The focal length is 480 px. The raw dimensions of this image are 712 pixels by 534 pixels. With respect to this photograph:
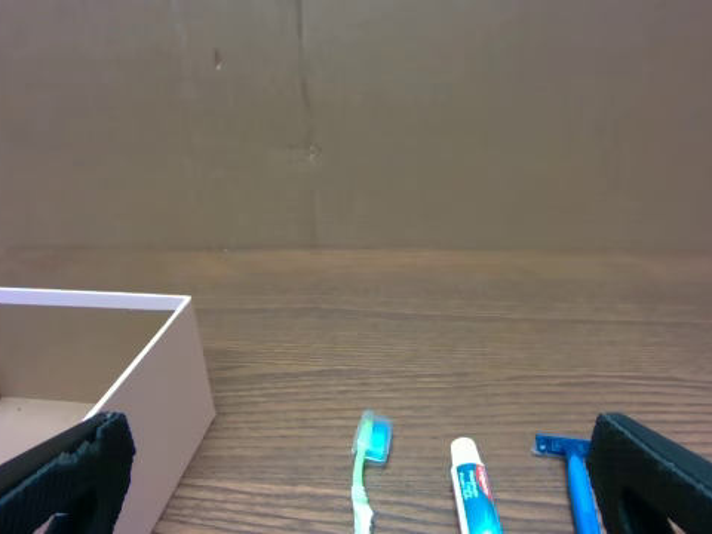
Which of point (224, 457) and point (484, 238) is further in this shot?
point (484, 238)

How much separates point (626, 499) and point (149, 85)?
622 mm

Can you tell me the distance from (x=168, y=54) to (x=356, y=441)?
1.568 ft

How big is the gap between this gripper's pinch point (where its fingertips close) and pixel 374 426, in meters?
0.257

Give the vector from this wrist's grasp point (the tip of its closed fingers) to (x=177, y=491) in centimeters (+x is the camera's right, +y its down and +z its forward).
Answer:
(-11.3, 10.8, 20.9)

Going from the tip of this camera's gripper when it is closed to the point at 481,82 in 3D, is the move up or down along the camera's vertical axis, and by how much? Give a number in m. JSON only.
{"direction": "up", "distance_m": 0.242}

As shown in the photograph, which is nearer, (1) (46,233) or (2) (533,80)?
(2) (533,80)

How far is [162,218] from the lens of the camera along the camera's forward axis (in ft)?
2.110

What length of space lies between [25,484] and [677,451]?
3.80 inches

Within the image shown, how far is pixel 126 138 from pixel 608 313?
0.589 m

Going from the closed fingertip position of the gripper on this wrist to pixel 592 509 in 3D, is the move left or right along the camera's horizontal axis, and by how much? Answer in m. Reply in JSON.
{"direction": "right", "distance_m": 0.134}

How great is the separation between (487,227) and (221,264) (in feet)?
1.118

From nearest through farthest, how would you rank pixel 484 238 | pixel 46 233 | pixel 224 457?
pixel 224 457
pixel 484 238
pixel 46 233

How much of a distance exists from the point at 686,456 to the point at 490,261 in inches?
20.97

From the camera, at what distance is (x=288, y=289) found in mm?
542

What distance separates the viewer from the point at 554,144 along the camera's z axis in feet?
1.846

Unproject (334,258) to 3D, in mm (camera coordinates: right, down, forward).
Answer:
(-27, -11, 613)

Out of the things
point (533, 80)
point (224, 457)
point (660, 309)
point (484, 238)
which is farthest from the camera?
point (484, 238)

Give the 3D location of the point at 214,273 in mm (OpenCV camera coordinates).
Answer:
(-172, 8, 583)

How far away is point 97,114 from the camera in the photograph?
0.587m

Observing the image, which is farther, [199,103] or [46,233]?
[46,233]

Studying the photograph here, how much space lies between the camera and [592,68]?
525 millimetres

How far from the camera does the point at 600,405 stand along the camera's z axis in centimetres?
36.3

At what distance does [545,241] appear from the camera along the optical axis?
0.617 metres

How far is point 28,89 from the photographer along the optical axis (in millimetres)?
579

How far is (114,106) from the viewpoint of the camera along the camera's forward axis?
581 millimetres

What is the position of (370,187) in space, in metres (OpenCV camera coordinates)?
(0.018, -0.099, 0.603)
